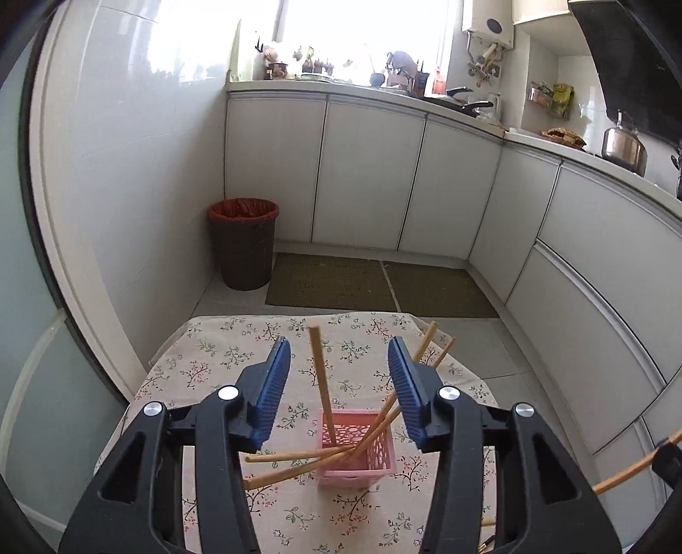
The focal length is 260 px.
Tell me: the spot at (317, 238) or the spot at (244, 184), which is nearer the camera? spot at (244, 184)
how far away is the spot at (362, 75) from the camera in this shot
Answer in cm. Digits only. 124.1
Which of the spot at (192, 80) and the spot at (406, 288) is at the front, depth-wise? spot at (192, 80)
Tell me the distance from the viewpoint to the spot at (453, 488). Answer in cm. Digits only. 4.0
